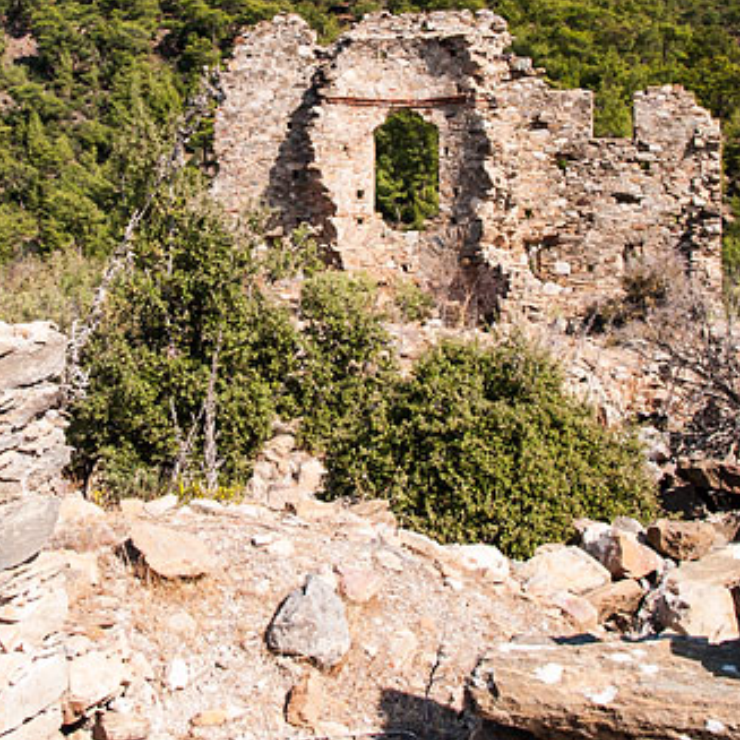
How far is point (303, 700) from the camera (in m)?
4.414
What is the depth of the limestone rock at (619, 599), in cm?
550.0
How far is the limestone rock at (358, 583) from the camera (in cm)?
517.2
